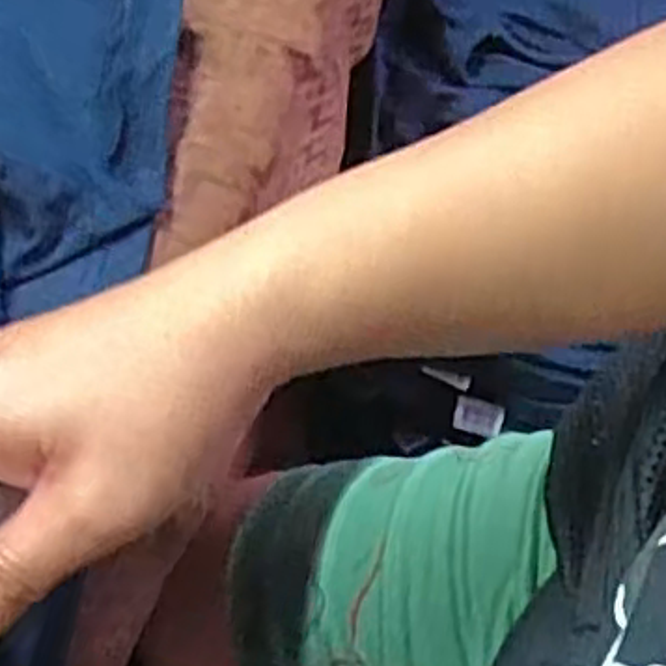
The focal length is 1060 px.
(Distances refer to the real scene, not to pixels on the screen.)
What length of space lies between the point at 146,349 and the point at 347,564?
0.22 m

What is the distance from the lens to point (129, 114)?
0.41 meters

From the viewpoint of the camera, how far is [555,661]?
0.31 metres

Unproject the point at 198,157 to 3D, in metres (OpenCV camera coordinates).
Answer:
(-0.051, -0.067, 0.407)

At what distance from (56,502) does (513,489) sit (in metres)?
0.22

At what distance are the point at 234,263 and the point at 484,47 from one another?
430 mm

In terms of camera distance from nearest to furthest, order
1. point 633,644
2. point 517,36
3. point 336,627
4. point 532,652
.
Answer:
1. point 633,644
2. point 532,652
3. point 336,627
4. point 517,36

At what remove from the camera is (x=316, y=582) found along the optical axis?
1.521 ft

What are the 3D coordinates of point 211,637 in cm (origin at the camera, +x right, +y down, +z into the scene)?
(-5.7, 14.5, 52.4)

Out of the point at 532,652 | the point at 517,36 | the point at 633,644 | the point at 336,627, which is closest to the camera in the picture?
the point at 633,644

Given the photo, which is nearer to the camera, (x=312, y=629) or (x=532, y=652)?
(x=532, y=652)

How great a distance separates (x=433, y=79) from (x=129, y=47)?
25.2cm

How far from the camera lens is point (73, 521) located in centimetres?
25.4

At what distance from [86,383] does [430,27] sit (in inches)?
18.23

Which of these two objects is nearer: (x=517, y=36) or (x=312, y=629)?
(x=312, y=629)

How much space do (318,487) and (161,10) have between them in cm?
23.2

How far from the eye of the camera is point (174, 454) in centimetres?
25.9

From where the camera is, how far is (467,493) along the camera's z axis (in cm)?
44.2

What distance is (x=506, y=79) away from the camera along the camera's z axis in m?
0.64

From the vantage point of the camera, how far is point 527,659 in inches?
13.07

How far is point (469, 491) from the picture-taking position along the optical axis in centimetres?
44.2

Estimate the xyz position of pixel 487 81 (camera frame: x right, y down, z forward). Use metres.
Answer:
(0.095, -0.154, 0.635)
